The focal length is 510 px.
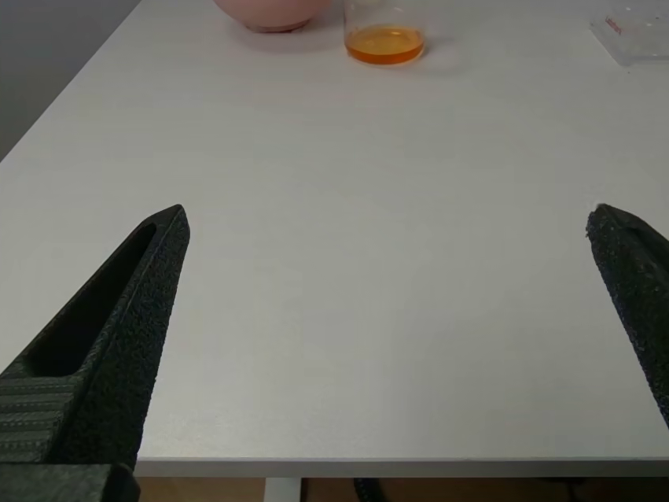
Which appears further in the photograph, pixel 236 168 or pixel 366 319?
pixel 236 168

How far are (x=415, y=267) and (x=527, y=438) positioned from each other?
104 millimetres

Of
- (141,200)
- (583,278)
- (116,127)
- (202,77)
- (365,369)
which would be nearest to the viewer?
(365,369)

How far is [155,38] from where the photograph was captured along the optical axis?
499 millimetres

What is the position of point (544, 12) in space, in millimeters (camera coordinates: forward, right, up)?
(496, 212, 241)

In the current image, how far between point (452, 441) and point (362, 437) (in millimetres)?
38

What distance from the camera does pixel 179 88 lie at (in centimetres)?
43.1

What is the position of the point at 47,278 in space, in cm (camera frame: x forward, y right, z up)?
(29.2, -16.3, -1.6)

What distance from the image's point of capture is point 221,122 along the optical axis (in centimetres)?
39.3

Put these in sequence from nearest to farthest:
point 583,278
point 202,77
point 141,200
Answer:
point 583,278 → point 141,200 → point 202,77

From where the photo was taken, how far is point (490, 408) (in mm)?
223

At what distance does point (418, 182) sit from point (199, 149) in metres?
0.161

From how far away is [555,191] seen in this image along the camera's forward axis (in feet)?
1.043

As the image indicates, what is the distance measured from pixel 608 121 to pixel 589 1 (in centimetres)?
22.3

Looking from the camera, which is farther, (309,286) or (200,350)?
(309,286)

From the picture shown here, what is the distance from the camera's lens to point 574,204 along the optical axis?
309 millimetres

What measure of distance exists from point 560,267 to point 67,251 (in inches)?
11.25

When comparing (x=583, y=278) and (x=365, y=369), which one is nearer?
(x=365, y=369)

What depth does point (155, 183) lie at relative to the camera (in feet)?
1.133

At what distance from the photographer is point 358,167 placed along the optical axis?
34.6cm

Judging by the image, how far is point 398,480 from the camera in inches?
8.49

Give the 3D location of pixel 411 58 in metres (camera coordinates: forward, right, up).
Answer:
(0.449, 0.069, 0.173)

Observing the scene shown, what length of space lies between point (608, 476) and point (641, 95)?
1.014 ft
